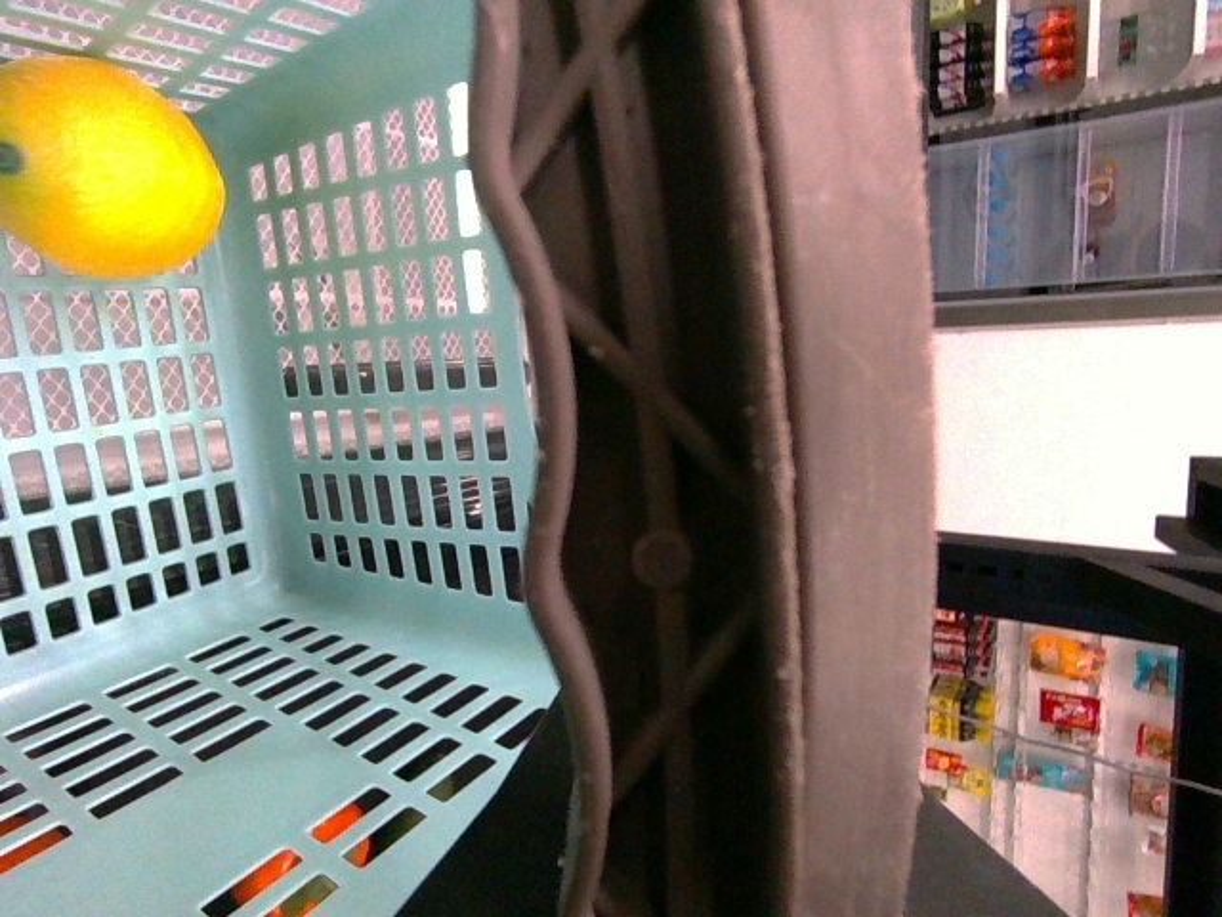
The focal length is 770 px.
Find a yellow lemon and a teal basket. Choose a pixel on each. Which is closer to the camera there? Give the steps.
Yellow lemon: at (105, 161), depth ≈ 22.6 cm
Teal basket: at (365, 633), depth ≈ 31.2 cm
Depths: 22.6 < 31.2
Answer: yellow lemon
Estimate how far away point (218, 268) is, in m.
0.32
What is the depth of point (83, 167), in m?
0.22
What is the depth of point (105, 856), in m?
0.21
